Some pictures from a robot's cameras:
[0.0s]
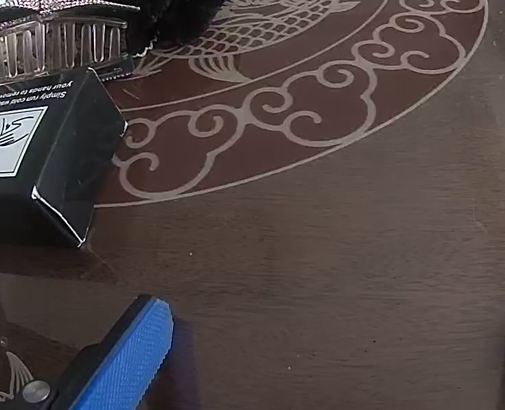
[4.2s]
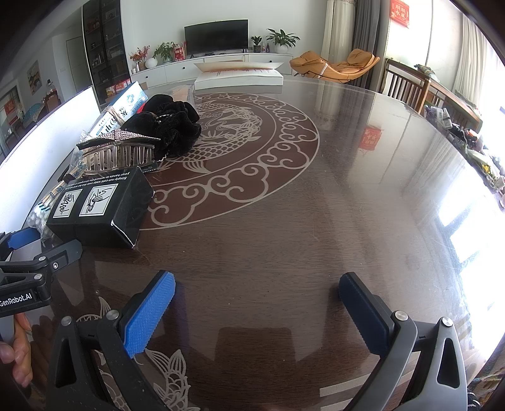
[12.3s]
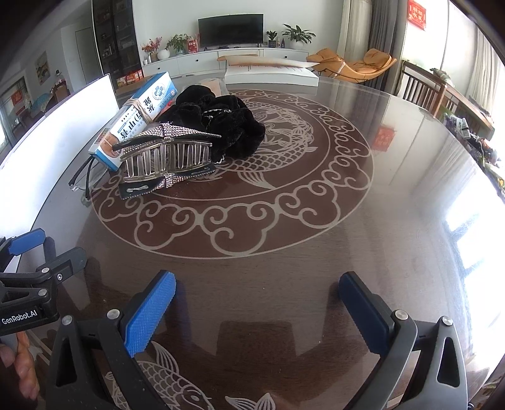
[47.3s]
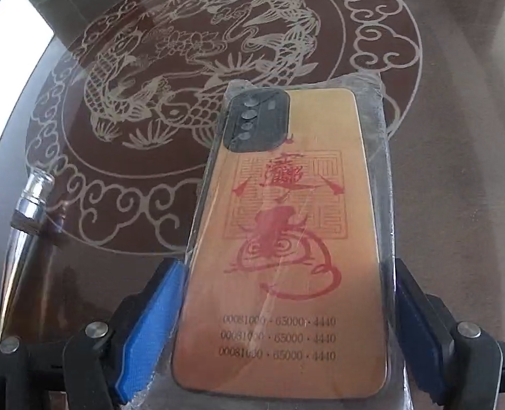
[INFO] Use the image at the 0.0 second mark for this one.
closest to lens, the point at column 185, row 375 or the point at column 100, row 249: point at column 185, row 375
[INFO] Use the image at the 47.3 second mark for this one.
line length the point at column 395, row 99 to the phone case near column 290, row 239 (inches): 5
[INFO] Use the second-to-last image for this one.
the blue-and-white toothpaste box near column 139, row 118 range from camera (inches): 7
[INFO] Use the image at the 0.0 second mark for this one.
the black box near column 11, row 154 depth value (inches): 5
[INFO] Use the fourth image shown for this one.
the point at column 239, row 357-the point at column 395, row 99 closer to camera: point at column 239, row 357
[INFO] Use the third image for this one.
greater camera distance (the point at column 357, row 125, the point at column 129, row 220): point at column 357, row 125
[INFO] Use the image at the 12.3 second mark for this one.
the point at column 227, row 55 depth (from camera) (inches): 76
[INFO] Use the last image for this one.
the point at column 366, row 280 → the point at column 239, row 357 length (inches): 2
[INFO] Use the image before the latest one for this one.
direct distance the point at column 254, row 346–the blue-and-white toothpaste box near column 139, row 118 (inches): 10
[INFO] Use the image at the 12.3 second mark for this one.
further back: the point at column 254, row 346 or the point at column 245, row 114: point at column 245, row 114
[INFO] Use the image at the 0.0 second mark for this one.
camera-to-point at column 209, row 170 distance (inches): 6
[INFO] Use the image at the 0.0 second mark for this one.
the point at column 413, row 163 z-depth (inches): 5
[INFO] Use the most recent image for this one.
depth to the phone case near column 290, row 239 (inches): 5
